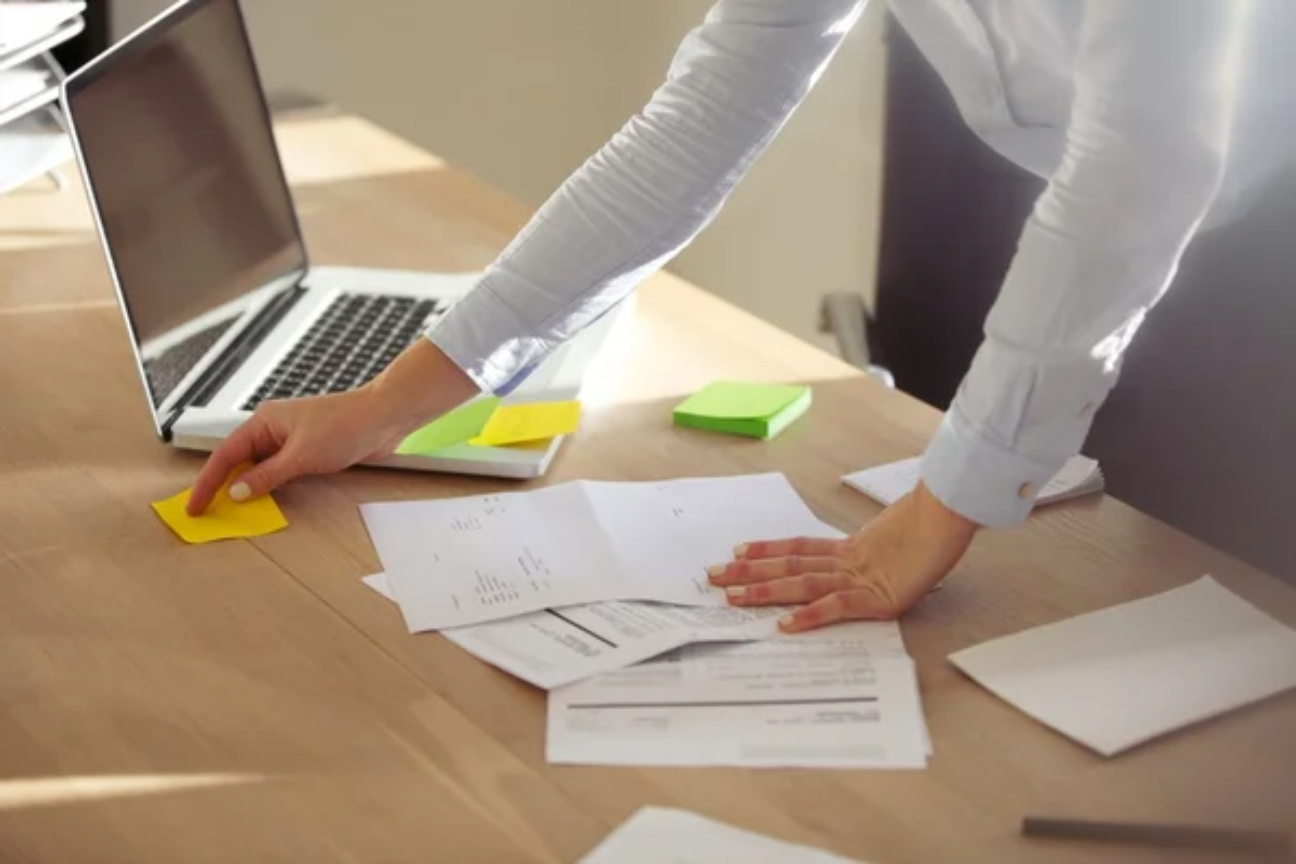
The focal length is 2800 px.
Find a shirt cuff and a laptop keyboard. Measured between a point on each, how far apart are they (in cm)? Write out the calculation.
Shirt cuff: at (981, 476), depth ≈ 157.8 cm
Laptop keyboard: at (348, 346), depth ≈ 195.1 cm
Difference across the image ≈ 40.5 cm
Depth difference = 195.1 − 157.8 = 37.3 cm
Distance = √(difference across the image² + depth difference²) = √(40.5² + 37.3²) = 55.1 cm
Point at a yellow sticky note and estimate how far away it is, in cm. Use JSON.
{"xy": [221, 515], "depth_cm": 173.8}
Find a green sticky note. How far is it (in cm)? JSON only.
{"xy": [744, 409], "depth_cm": 185.1}
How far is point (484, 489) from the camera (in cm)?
177.7
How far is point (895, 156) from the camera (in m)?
2.308
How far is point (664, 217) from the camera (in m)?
1.797
